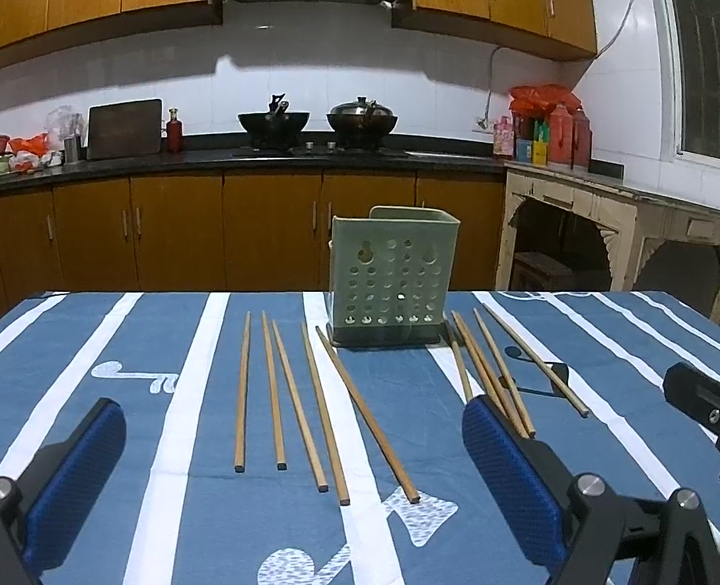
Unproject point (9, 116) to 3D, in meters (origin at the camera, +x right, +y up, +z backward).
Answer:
(-1.971, 1.044, -1.512)

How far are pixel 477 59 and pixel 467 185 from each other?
0.958 m

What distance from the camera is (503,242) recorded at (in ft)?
5.476

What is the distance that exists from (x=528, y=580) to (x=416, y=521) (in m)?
0.088

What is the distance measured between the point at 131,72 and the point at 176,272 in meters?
1.158

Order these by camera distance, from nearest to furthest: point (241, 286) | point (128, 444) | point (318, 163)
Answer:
point (128, 444) → point (318, 163) → point (241, 286)

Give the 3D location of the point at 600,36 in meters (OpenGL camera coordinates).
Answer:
(1.415, 1.384, -1.628)

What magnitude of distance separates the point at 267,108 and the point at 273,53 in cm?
30.0

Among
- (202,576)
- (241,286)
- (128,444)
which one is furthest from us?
(241,286)

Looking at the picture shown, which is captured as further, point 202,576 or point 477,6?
point 477,6

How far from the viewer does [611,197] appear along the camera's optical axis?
982 millimetres

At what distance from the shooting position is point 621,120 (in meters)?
1.672

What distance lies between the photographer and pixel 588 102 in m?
1.885

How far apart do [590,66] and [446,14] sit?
3.124 ft

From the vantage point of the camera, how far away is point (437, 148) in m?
2.096

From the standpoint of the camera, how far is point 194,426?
296 mm

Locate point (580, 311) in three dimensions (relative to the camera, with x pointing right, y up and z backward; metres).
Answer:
(0.358, -0.031, -0.584)

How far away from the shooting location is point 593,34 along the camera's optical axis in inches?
64.96

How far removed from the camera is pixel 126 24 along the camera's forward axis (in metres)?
1.377

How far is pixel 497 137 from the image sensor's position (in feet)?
6.781

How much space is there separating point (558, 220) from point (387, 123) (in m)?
0.912

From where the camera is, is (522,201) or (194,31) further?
(194,31)

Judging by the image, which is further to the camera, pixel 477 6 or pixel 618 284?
pixel 477 6
